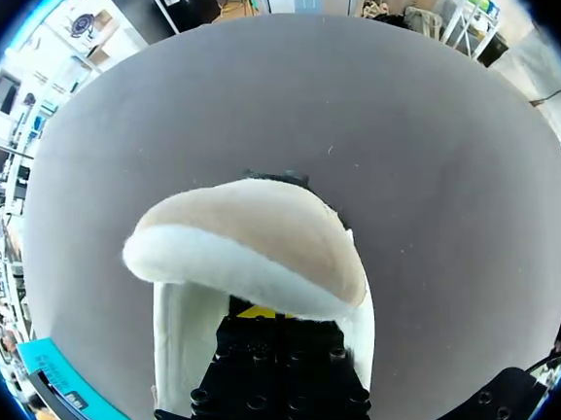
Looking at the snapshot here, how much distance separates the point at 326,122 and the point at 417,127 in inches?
3.35

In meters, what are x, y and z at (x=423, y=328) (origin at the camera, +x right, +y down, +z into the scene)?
(0.117, 0.095, 0.116)

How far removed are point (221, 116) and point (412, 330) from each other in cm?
24.3

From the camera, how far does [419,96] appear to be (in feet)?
0.481

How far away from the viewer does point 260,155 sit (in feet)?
0.506

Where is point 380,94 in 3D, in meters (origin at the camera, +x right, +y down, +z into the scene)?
(0.091, -0.107, 0.151)

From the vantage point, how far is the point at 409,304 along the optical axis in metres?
0.122

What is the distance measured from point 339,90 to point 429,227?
13.7 centimetres

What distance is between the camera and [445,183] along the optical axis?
0.433 feet

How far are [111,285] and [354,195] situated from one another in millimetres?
254

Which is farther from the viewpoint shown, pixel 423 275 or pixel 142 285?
pixel 142 285

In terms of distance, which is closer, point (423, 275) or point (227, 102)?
point (423, 275)

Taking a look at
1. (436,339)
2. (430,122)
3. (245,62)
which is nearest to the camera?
(436,339)

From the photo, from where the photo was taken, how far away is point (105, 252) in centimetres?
16.2

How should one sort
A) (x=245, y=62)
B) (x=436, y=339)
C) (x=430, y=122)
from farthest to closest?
(x=245, y=62), (x=430, y=122), (x=436, y=339)

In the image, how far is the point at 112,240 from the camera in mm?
163

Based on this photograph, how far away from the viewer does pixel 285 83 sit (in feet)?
0.536

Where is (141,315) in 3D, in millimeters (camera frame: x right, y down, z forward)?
(-135, 101, 146)

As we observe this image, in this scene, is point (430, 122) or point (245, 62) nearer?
point (430, 122)

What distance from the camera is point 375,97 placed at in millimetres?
151

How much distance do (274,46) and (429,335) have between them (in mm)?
321

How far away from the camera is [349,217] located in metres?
0.139

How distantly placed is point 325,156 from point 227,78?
0.426 ft
